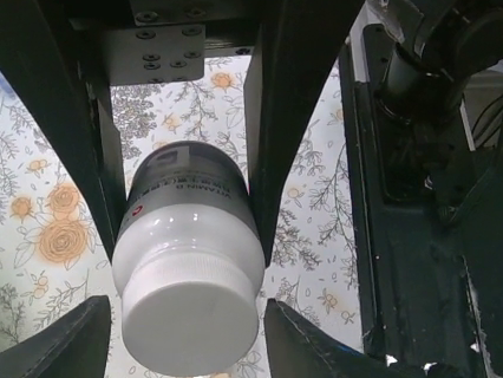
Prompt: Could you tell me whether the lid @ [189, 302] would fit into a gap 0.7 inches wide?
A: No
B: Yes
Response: A: No

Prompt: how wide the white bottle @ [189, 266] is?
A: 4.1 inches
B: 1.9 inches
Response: B: 1.9 inches

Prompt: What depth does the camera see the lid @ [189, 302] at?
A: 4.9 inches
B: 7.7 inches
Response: A: 4.9 inches

